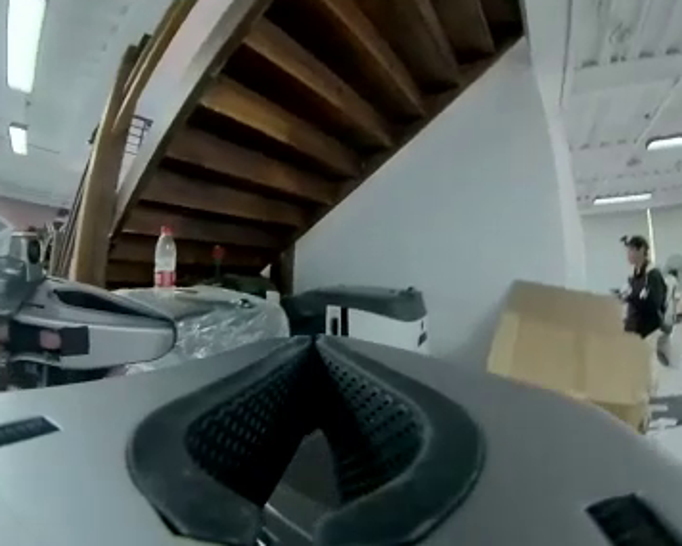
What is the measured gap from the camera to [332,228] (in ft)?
6.33

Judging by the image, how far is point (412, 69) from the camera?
47.76 inches

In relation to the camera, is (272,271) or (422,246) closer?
(422,246)

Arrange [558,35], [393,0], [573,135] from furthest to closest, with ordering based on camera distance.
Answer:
[573,135]
[558,35]
[393,0]

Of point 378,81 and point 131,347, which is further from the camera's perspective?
point 378,81

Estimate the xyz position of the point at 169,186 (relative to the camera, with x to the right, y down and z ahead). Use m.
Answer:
(-0.792, -0.361, 1.154)

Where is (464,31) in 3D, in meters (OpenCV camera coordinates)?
(0.654, -1.151, 1.044)

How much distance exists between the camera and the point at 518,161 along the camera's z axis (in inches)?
52.56

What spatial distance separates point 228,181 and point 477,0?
1.50m

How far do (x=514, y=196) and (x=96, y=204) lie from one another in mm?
2110

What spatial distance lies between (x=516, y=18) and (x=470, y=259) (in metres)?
1.38

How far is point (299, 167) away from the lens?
5.052 feet

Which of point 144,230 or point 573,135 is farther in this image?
point 573,135

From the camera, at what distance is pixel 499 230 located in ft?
4.72

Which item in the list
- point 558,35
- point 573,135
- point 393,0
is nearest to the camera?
point 393,0

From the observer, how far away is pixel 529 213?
1355 mm

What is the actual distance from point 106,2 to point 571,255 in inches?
114.22

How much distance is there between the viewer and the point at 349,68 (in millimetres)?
1025

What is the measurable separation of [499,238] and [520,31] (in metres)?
1.18

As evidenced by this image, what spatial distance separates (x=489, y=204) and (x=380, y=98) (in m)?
0.82

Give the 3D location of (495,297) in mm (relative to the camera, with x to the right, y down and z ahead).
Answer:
(815, 161, 1488)

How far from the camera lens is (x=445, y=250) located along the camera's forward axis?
1587mm

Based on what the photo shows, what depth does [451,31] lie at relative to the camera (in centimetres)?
105.6
